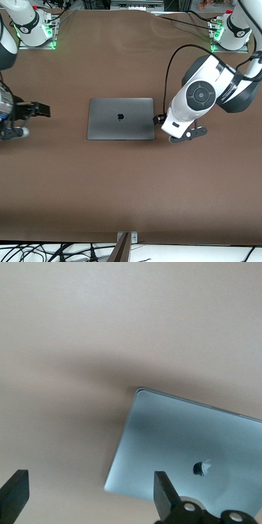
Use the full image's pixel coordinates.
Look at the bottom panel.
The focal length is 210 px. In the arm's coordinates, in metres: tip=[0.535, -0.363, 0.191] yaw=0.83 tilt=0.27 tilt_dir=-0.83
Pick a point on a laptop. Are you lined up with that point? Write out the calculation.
Laptop: pixel (197, 453)
Spot straight below the gripper: (101, 391)
Gap right in the picture ≈ 0.165 m
Gap up in the picture ≈ -0.114 m
Picture right, in the arm's axes = (cos(yaw), sin(yaw)) = (cos(0.83), sin(0.83)) = (0.675, 0.738)
Picture up, in the arm's axes = (-sin(yaw), cos(yaw)) = (-0.738, 0.675)
Move = gap right * picture right + gap up * picture up = 0.165 * (0.675, 0.738) + (-0.114) * (-0.738, 0.675) = (0.196, 0.045) m
New position = tip + move = (0.535, -0.363) + (0.196, 0.045) = (0.731, -0.318) m
Length of the move = sqrt(0.196^2 + 0.045^2) = 0.201 m
Lined up (within 0.02 m)? 0.201 >= 0.02, so no
